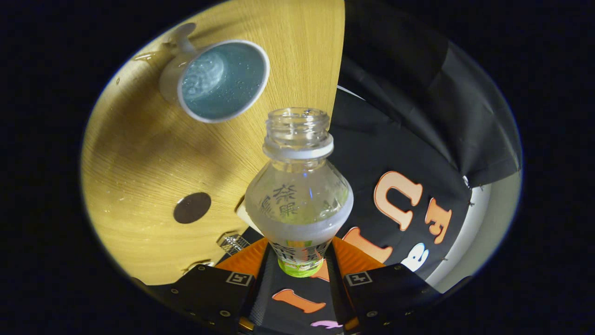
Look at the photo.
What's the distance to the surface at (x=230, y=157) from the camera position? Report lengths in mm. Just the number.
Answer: 305
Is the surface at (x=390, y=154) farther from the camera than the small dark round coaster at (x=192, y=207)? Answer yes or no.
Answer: yes
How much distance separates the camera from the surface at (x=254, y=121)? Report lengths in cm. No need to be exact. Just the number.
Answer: 30
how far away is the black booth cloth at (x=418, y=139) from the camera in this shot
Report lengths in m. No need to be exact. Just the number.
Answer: 0.84
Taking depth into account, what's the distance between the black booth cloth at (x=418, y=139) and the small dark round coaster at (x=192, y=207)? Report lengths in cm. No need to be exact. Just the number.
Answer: 128
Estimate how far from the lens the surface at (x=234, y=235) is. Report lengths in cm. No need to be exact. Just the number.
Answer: 52
